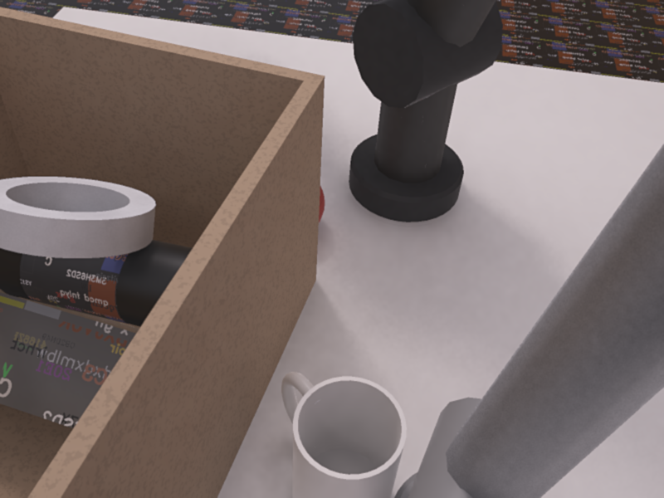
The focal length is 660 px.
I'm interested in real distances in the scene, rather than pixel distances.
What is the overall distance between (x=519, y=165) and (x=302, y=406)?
46.1 cm

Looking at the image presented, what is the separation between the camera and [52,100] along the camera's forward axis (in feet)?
1.825

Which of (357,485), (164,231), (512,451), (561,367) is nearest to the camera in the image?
(561,367)

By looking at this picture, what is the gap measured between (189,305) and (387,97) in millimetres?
343

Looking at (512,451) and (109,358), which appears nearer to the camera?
(512,451)

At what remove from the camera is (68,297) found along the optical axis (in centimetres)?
44.3

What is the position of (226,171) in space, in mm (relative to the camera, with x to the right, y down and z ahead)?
(-88, -65, 550)

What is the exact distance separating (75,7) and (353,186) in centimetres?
237.4

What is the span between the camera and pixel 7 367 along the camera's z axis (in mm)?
463

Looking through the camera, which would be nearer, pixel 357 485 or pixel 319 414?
pixel 357 485

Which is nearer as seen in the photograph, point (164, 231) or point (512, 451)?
point (512, 451)

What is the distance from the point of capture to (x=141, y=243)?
0.429m

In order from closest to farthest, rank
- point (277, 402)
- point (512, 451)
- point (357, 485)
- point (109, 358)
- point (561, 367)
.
point (561, 367)
point (512, 451)
point (357, 485)
point (109, 358)
point (277, 402)

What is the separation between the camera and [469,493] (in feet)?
1.155

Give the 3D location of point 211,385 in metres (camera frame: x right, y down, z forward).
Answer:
(-0.073, 0.082, 0.398)

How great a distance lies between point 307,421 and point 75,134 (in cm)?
32.6

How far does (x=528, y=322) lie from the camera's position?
1.983 ft

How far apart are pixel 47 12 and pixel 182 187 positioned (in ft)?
7.886

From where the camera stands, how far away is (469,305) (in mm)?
616

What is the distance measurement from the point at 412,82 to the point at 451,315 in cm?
21.2

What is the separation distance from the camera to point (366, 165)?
2.287 feet

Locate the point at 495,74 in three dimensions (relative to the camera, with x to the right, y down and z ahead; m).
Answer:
(0.224, -0.240, 0.905)

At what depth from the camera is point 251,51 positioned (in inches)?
36.10
